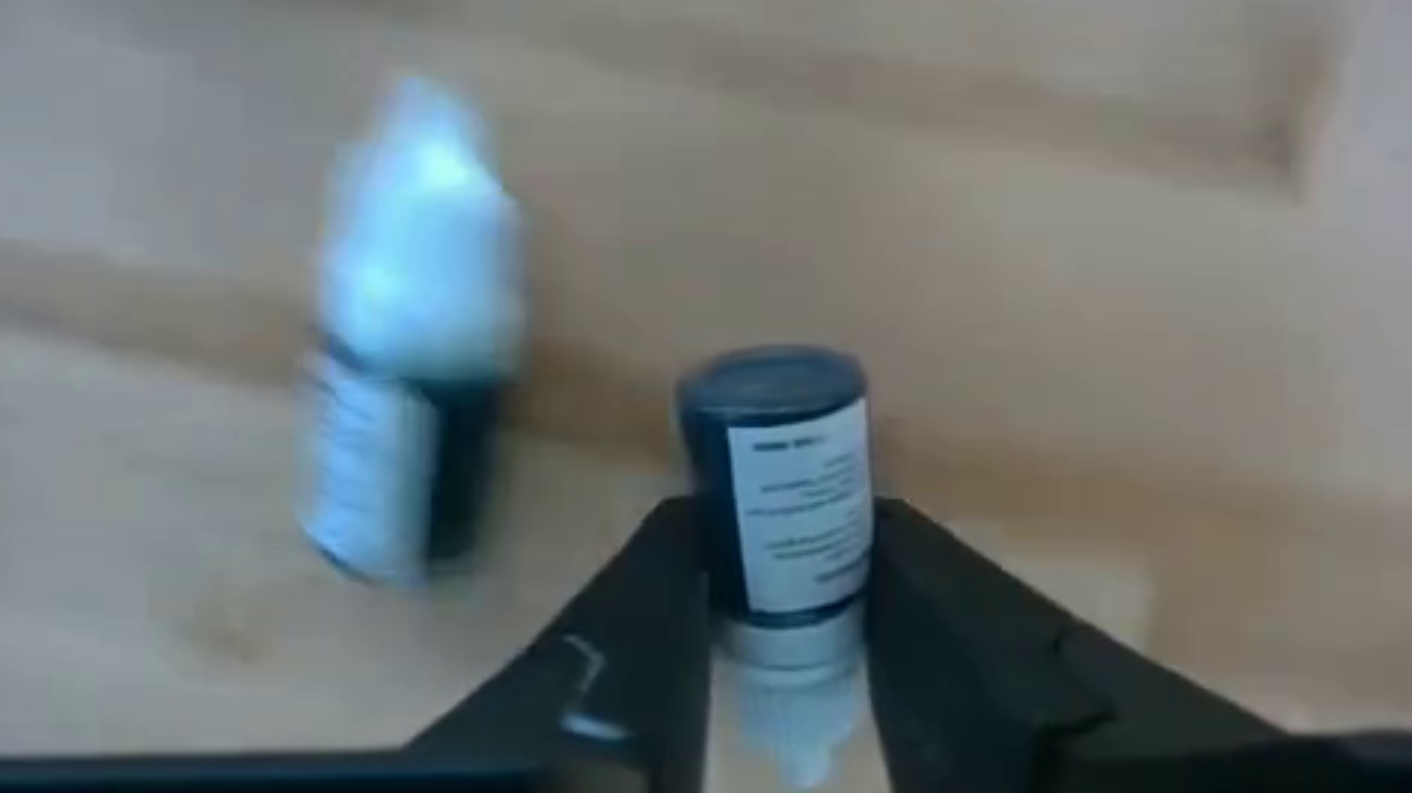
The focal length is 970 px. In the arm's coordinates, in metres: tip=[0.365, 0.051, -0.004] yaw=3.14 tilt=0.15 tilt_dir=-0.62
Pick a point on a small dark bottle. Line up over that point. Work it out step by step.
Small dark bottle: pixel (777, 518)
Spot straight below the gripper: (805, 555)
Offset right in the picture: about -0.003 m
Offset up in the picture: about 0.011 m
Picture right, in the arm's axes = (cos(yaw), sin(yaw)) = (cos(3.14), sin(3.14)) = (-1.000, 0.002)
Picture up, in the arm's axes = (-sin(yaw), cos(yaw)) = (-0.002, -1.000)
Move = offset right * picture right + offset up * picture up = -0.003 * (-1.000, 0.002) + 0.011 * (-0.002, -1.000) = (0.003, -0.011) m
Goal = tip + move = (0.365, 0.051) + (0.003, -0.011) = (0.368, 0.040) m
Length of the move = sqrt(0.003^2 + (-0.011)^2) = 0.011 m
Already lined up (within 0.02 m)? 0.011 < 0.02, so yes
